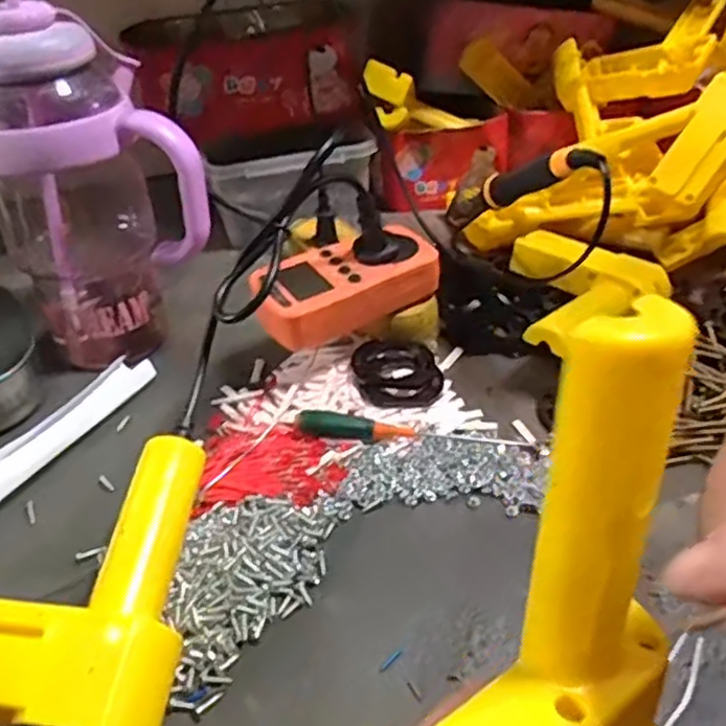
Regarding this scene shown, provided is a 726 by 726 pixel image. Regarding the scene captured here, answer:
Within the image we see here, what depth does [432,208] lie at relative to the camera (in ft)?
2.37

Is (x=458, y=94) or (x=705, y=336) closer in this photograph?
(x=705, y=336)

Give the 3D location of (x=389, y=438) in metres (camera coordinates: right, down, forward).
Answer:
(0.017, 0.048, 0.446)

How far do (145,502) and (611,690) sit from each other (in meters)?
0.24

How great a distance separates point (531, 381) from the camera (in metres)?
0.48

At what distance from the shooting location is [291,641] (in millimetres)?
347

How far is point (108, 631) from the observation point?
29.4 centimetres

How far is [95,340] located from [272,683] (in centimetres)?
30.8

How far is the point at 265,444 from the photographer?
44.3 cm

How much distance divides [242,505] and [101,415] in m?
0.14

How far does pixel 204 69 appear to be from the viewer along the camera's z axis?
0.64 metres

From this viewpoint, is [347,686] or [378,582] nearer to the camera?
[347,686]

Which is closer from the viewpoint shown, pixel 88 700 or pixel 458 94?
pixel 88 700

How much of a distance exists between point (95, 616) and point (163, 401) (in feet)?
0.71

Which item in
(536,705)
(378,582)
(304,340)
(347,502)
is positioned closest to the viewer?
(536,705)

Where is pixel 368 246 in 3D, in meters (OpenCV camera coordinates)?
(0.004, -0.081, 0.489)

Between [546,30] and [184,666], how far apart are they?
2.213 ft

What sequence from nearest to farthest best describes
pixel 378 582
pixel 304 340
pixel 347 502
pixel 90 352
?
1. pixel 378 582
2. pixel 347 502
3. pixel 304 340
4. pixel 90 352

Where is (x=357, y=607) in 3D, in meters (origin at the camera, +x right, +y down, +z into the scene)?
(-0.003, 0.127, 0.363)

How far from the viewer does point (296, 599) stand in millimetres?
361

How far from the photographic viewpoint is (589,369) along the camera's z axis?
5.70 inches

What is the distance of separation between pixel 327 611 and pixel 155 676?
96mm

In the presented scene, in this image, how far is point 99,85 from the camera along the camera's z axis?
46.5 cm
